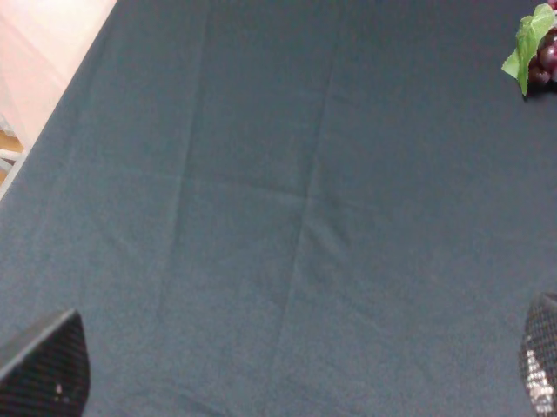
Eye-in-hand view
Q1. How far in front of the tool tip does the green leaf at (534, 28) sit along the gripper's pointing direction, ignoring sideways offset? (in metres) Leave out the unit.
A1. 0.382

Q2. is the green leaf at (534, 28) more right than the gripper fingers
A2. Yes.

